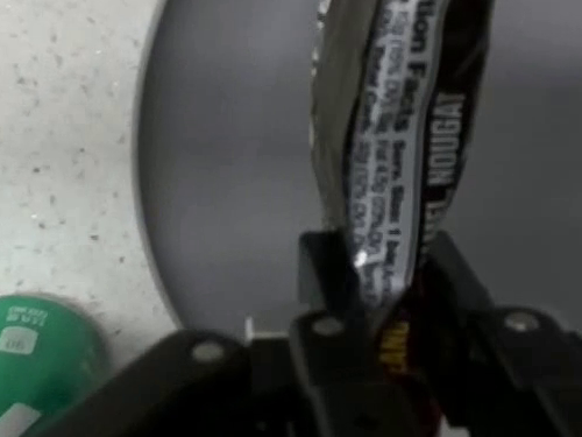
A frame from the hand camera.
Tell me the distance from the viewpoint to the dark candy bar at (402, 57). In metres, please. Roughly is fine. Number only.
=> 0.13
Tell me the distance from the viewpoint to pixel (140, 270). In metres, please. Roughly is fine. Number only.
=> 0.28
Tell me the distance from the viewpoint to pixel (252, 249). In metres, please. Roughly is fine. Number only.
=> 0.28
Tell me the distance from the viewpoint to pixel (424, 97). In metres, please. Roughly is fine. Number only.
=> 0.13
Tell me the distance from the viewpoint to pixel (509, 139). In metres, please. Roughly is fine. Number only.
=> 0.27
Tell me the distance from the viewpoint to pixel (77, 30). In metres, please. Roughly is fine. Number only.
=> 0.25
